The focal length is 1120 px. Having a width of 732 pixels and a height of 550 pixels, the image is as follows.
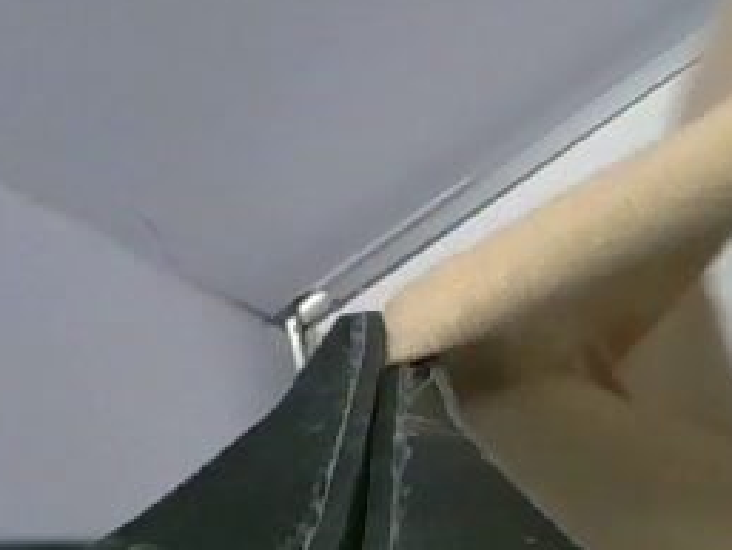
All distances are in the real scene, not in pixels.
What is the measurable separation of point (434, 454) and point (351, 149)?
74.2cm

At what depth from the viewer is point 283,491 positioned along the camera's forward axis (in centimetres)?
9.0

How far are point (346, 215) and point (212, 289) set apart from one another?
0.130 meters

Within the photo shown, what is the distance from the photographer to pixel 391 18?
0.739 meters

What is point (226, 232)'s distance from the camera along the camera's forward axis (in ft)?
2.875

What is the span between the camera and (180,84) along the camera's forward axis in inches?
29.41

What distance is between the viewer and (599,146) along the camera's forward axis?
2.636 feet

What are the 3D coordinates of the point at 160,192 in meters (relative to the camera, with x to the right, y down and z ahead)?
(-0.149, -0.061, 0.826)

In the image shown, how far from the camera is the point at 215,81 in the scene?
750 millimetres

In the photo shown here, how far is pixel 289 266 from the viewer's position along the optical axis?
924 mm

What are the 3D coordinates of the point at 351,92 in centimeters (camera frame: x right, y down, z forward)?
(-0.9, -12.9, 78.5)

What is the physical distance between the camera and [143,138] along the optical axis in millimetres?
781

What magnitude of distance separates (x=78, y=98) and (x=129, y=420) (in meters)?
0.217

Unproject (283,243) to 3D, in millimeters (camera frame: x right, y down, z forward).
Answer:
(-65, -26, 899)

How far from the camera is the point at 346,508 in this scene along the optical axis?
8.6 cm

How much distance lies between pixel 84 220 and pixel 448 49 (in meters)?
0.295

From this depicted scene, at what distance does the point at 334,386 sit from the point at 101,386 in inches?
26.61
